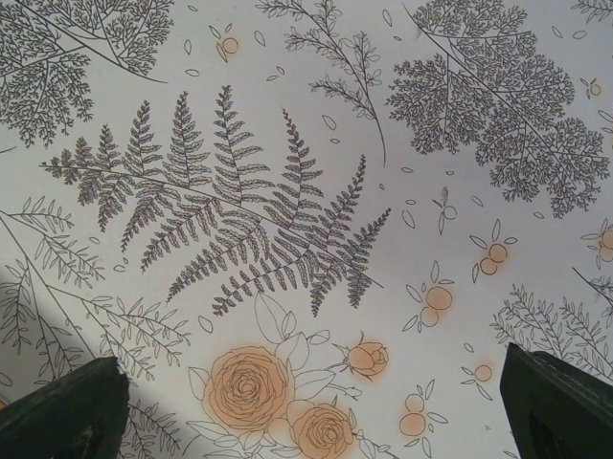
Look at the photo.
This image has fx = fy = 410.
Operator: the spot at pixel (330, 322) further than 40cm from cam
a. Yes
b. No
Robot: b. No
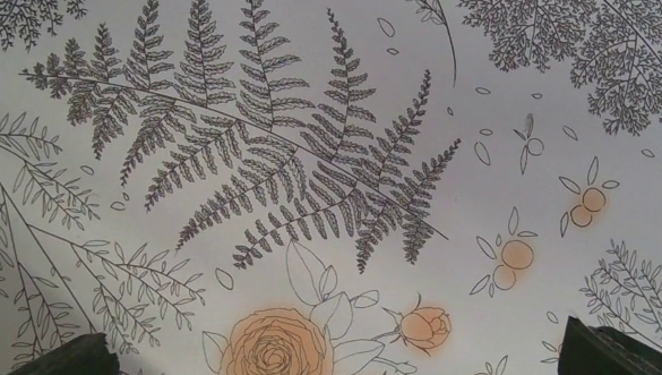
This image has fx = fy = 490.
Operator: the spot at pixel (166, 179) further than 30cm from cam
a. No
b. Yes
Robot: a. No
